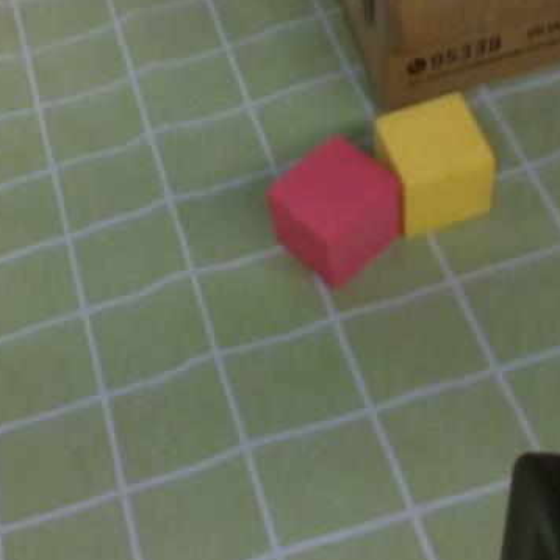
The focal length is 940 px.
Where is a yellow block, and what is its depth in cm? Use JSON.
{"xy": [430, 144], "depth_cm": 37.9}
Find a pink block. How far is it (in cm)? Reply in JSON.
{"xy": [337, 204], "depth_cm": 37.2}
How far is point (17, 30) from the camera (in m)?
0.53
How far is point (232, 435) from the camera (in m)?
0.37
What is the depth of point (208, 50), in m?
0.49
